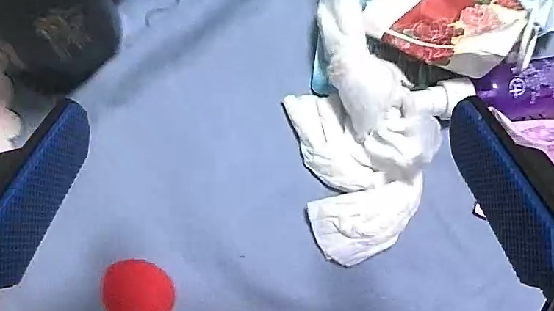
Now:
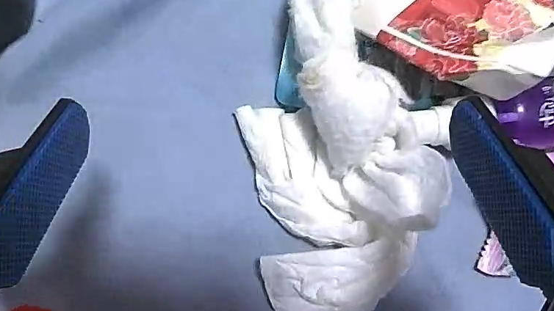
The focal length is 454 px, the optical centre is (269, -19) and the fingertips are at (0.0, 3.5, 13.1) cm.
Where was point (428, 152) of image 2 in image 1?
[425, 117]
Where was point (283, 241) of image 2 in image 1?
[323, 192]
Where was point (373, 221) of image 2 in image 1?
[388, 169]
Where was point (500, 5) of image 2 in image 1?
[474, 10]
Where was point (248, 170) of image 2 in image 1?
[294, 141]
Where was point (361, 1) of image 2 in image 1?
[369, 14]
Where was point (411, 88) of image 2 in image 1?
[411, 75]
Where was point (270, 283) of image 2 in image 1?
[315, 224]
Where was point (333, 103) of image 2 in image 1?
[352, 84]
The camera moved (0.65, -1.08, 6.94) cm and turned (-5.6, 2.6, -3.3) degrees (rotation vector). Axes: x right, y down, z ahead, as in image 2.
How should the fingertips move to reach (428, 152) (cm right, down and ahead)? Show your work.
In image 1: (425, 117)
Lens distortion: significant, but it mostly cancels in the depth
Without the rotation = (425, 117) rotated by (5.6, -2.6, 3.3) degrees = (392, 76)
Parallax in y = 76 - 152 = -76 px
Pixels from centre = 76 - (-19) = 95 px
Depth = (focal length * move down - pixels from centre * move ahead) / parallax = (454 * (-1.08) - 95 * 6.94) / (-76) = (-490.32 - 659.3) / (-76) = -1149.62 / (-76) = 15.1 cm
Right of the camera ~ 5.8 cm
Down from the camera ~ 6.3 cm
From the fingertips = (right, down, depth) - fingertips = (5.8, 6.3, 15.1) - (0.0, 3.5, 13.1) = (5.8, 2.8, 2.0) cm
Between the fingers? no
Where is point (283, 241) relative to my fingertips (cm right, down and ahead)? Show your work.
In image 1: (323, 192)
Lens distortion: too large to triangulate
Depth by eye ~ 15.1 cm
Right of the camera ~ 0.5 cm
Down from the camera ~ 9.8 cm
From the fingertips = (right, down, depth) - fingertips = (0.5, 9.8, 15.1) - (0.0, 3.5, 13.1) = (0.5, 6.3, 2.0) cm
Between the fingers? no
